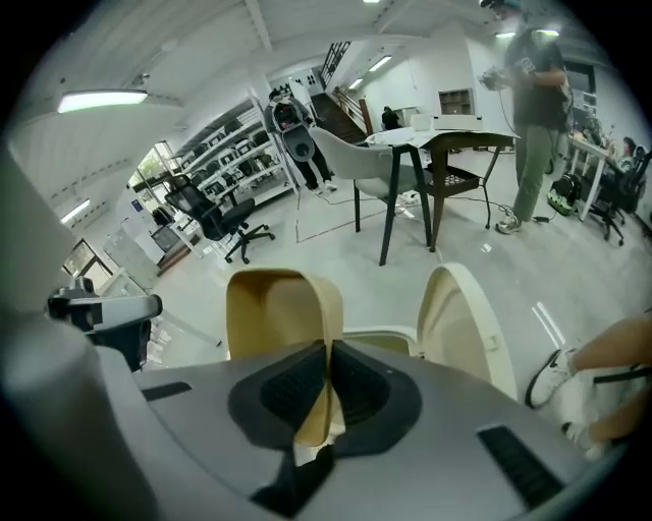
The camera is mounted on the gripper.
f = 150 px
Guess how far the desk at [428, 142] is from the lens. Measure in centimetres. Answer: 43.5 cm
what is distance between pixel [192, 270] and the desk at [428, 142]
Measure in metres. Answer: 3.231 m
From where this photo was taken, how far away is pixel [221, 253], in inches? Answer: 79.3 in
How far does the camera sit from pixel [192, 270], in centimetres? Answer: 212.3 cm
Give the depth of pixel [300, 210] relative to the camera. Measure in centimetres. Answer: 202.5 cm
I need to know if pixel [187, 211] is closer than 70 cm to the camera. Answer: no
